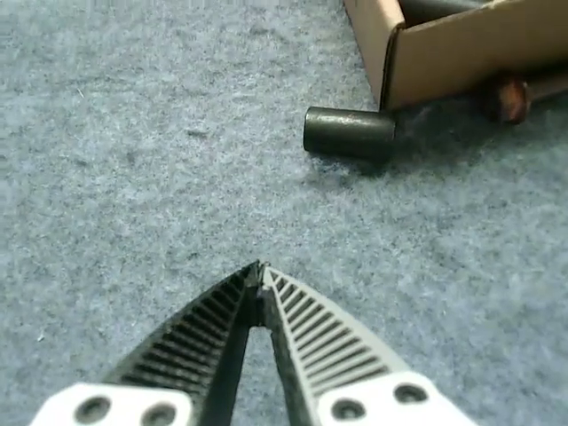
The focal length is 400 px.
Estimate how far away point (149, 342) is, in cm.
9.3
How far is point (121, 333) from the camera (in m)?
0.161
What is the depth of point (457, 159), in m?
0.155
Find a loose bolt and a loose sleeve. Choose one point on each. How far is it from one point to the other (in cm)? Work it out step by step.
Loose bolt: pixel (506, 98), depth ≈ 14.4 cm
Loose sleeve: pixel (348, 133), depth ≈ 15.1 cm
Gap across the image ≈ 5.6 cm
Depth gap = 15.1 - 14.4 = 0.7 cm
Straight-line distance = sqrt(gap across the image^2 + depth gap^2) = sqrt(5.6^2 + 0.7^2) = 5.6 cm
